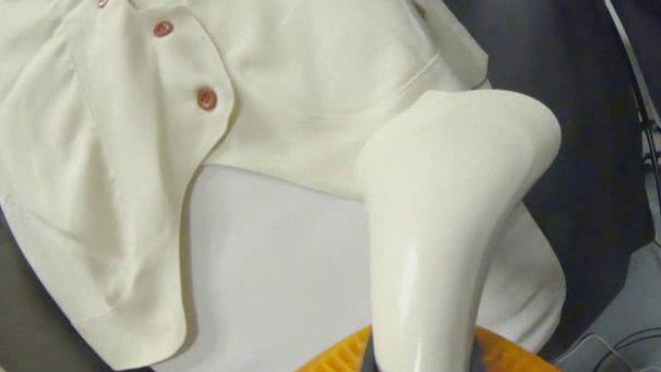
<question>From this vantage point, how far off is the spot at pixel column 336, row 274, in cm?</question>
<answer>approx. 22.6 centimeters</answer>
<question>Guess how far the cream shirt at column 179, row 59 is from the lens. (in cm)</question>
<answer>approx. 20.7 centimeters</answer>
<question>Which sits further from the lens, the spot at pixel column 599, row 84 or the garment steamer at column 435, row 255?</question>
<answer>the spot at pixel column 599, row 84</answer>
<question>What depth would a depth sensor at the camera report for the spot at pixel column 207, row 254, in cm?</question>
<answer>approx. 22.0 centimeters</answer>
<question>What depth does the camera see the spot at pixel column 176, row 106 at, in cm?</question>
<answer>approx. 20.9 centimeters</answer>
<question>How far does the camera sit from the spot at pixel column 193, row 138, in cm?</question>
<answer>approx. 21.2 centimeters</answer>
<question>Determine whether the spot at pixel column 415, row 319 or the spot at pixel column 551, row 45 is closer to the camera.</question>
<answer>the spot at pixel column 415, row 319</answer>
